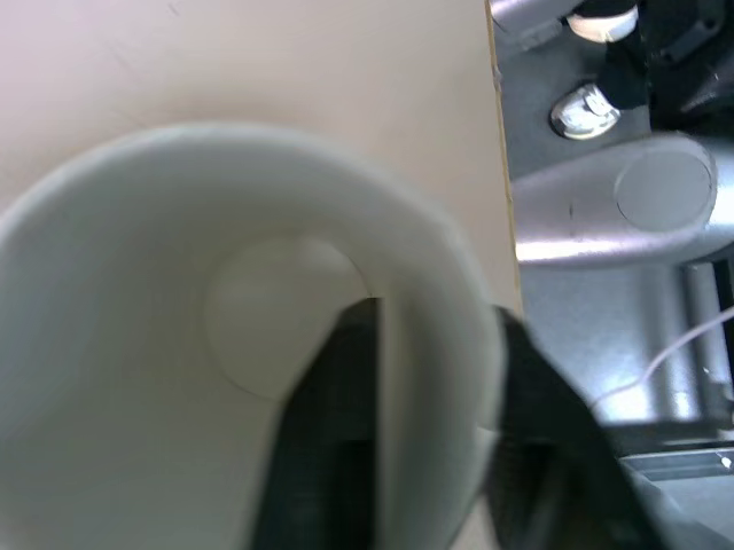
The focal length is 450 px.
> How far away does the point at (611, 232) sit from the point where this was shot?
That's 305 millimetres.
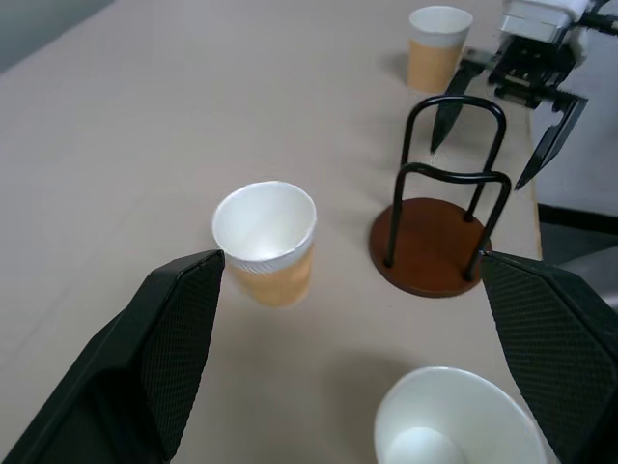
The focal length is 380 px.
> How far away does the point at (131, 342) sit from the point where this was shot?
That's 61 millimetres.
